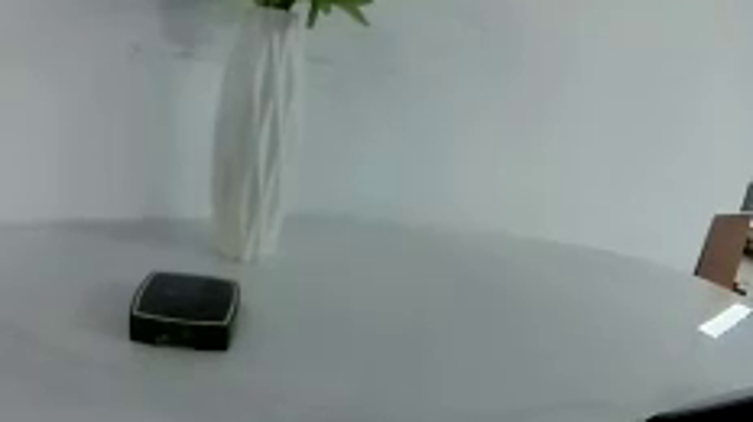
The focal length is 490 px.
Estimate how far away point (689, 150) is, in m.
1.043
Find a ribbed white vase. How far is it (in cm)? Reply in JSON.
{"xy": [267, 69], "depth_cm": 36.4}
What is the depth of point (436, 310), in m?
0.393
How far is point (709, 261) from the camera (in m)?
1.362
